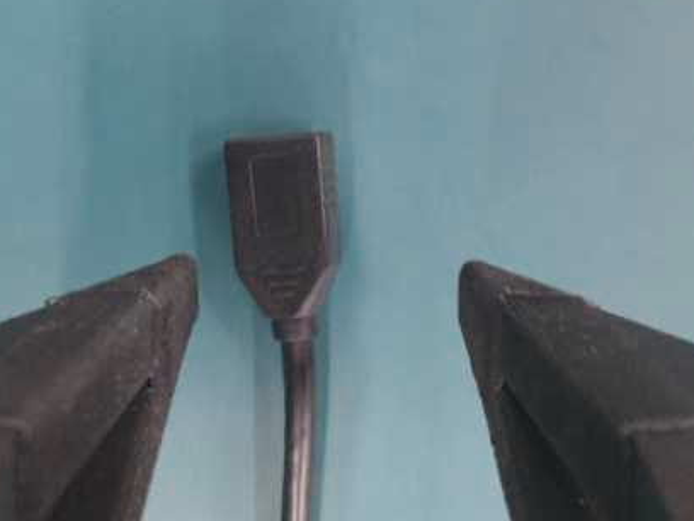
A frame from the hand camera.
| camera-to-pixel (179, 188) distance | 18.9 cm |
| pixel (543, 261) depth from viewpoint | 19.2 cm |
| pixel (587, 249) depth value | 19.2 cm |
